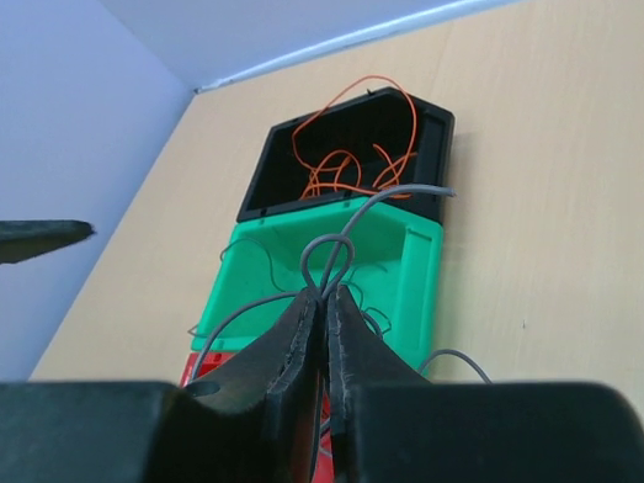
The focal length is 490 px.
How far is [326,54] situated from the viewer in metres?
0.70

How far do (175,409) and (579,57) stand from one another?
1.582 ft

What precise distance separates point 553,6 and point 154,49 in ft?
2.20

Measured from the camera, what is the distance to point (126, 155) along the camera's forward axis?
844mm

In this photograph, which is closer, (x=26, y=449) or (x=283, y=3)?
(x=26, y=449)

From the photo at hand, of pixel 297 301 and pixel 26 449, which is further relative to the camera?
pixel 297 301

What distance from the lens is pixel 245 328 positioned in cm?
41.0

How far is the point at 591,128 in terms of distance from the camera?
370 mm

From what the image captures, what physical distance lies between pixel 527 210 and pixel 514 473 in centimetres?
36.9

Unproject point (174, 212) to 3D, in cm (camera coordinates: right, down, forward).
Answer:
(-20.7, -4.1, 69.1)

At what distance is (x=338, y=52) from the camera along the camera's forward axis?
672mm

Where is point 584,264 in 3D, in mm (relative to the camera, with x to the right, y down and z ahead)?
(177, 15, 320)

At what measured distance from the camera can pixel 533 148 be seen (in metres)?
0.39

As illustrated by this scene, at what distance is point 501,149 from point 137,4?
65.3cm

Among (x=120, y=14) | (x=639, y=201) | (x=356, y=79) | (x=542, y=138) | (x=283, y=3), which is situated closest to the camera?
(x=639, y=201)

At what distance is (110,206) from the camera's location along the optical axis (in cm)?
82.2

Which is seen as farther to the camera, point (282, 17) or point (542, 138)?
point (282, 17)

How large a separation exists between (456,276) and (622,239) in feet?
0.38

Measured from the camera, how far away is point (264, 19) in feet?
2.34

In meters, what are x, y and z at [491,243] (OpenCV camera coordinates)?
(0.131, 0.001, 0.370)

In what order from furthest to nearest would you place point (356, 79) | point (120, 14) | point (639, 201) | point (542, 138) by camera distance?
1. point (120, 14)
2. point (356, 79)
3. point (542, 138)
4. point (639, 201)

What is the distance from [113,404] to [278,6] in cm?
73.4

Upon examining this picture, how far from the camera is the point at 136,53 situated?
853 millimetres
